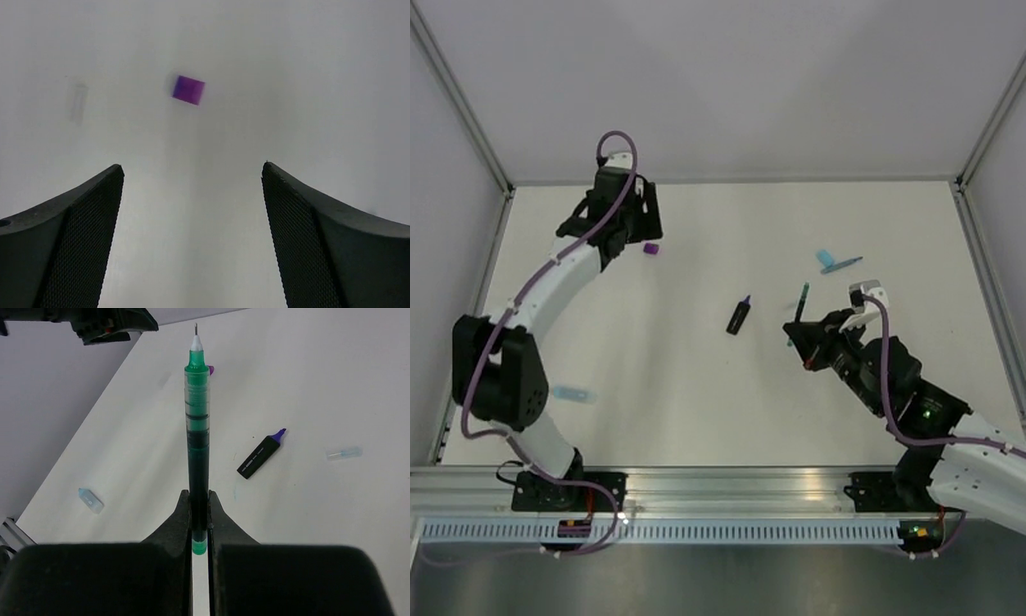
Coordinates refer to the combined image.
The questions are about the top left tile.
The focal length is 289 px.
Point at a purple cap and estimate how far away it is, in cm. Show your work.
Position in the image: (189, 89)
Endpoints: (173, 85), (201, 94)
Span in pixels = sqrt((201 - 173)^2 + (94 - 85)^2) = 29 px
Real span ≈ 3.3 cm
Depth = focal length * real span / span in pixels = 289 * 3.3 / 29 = 32.9 cm
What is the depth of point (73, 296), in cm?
9.0
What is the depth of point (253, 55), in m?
0.335
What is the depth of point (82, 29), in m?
0.324
